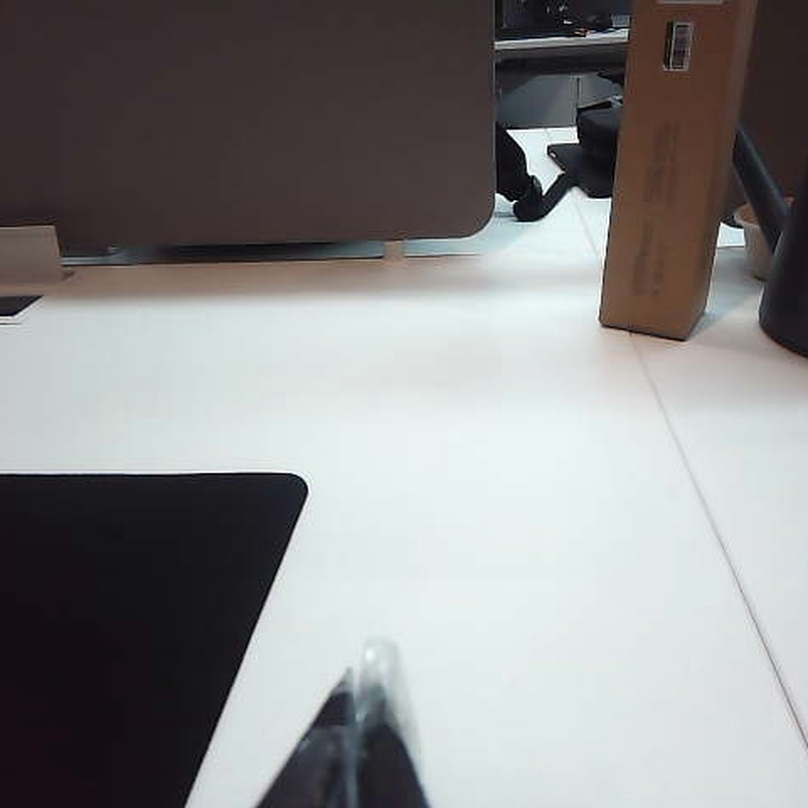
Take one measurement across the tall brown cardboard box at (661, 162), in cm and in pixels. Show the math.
Real size ≈ 7.3 cm
Endpoints: (618, 157), (728, 170)
Size in the image = √((728 − 618)² + (170 − 157)²) = 111 px
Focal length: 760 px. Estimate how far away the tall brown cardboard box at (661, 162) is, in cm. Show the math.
Distance = focal length × real size ÷ size in the image = 760 × 7.3 ÷ 111 = 50.0 cm
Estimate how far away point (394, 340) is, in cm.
58.8
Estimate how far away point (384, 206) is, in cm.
73.0
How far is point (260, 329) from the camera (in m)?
0.62
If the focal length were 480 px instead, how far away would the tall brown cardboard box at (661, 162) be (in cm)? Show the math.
Distance = focal length × real size ÷ size in the image = 480 × 7.3 ÷ 111 = 31.6 cm
